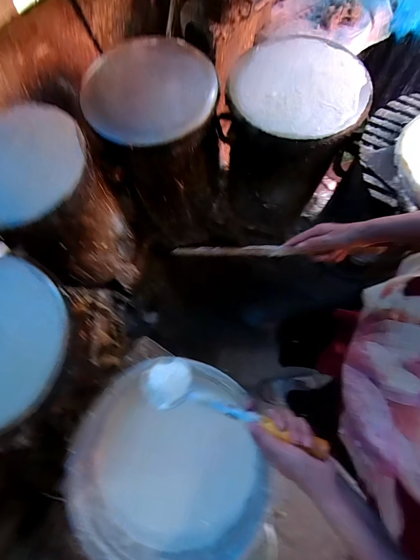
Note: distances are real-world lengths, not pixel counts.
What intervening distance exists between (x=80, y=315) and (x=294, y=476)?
0.575 meters

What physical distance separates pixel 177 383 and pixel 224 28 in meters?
1.124

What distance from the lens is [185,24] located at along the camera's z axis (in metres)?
1.076

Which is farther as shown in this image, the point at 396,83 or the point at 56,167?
the point at 396,83

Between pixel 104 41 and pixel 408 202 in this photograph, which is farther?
pixel 104 41

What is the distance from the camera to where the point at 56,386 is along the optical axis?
1.870 feet

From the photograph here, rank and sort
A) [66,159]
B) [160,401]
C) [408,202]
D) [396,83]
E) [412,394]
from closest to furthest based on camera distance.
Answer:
[412,394] < [160,401] < [408,202] < [66,159] < [396,83]

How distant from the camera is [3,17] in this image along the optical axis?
0.790 meters

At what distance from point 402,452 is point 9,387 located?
2.257 feet

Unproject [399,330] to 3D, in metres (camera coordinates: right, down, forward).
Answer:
(0.229, 0.062, 0.330)

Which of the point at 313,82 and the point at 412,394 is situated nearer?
the point at 412,394

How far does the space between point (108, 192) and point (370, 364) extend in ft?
2.839

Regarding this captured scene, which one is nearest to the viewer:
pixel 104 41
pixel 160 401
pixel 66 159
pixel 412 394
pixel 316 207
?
pixel 412 394

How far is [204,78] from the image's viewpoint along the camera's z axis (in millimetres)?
796

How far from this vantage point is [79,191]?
726 millimetres

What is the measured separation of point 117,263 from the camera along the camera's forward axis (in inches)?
43.18

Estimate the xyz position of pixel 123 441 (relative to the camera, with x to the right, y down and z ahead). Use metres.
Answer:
(-0.241, 0.450, 0.758)

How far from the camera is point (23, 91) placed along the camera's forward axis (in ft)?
3.092

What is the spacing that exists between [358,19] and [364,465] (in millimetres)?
1546

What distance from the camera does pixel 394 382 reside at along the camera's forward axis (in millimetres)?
319

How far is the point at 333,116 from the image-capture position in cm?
71.5

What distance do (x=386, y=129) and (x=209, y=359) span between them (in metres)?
1.121

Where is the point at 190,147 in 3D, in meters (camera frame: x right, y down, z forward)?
(-0.056, -0.381, 0.785)
